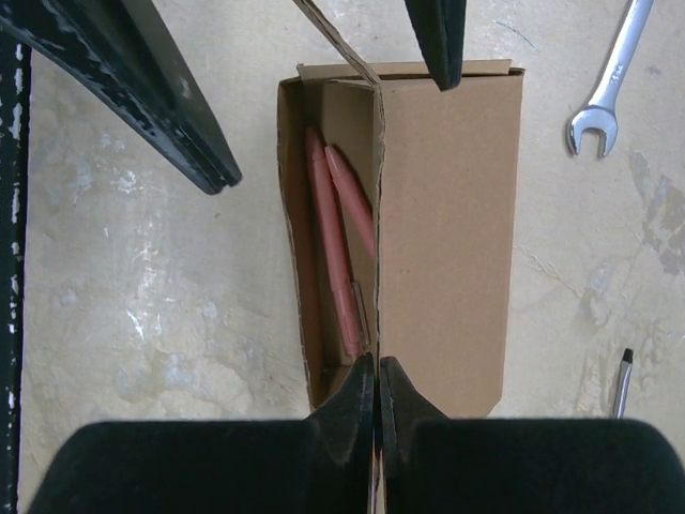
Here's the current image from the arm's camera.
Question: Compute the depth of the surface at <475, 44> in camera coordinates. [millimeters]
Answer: Close to 278mm.

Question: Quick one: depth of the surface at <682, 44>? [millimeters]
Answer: Looks like 285mm.

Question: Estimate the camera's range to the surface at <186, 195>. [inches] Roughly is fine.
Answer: I'd estimate 11in.

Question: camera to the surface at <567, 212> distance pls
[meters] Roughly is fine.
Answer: Depth: 0.29m.

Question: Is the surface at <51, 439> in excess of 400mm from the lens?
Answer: no

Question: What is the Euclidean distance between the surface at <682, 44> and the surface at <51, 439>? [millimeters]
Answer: ~470mm

